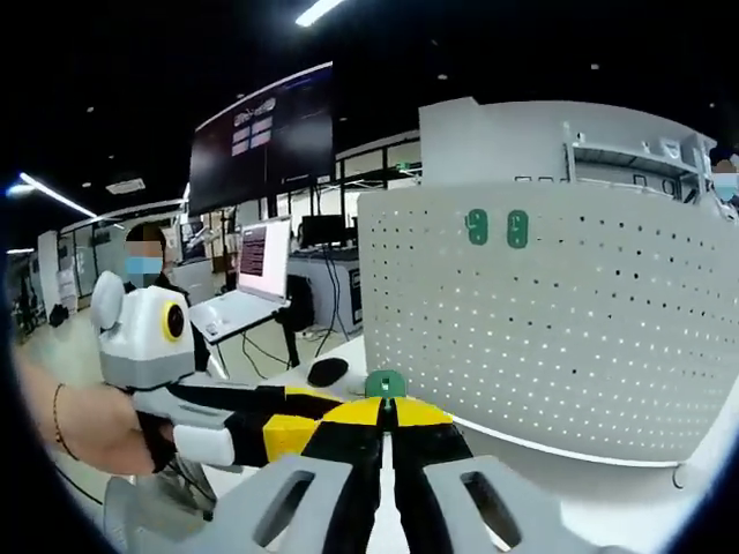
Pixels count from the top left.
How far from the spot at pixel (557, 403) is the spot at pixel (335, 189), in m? 5.05
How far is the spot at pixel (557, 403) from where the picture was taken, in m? 0.24
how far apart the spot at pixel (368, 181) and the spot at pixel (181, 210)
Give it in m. 4.12
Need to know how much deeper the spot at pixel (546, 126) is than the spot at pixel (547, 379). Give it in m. 1.55
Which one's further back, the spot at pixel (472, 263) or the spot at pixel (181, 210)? spot at pixel (181, 210)
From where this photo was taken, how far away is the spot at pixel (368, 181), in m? 4.21
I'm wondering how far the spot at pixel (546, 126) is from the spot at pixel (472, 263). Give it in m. 2.80
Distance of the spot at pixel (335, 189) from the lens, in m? 4.68
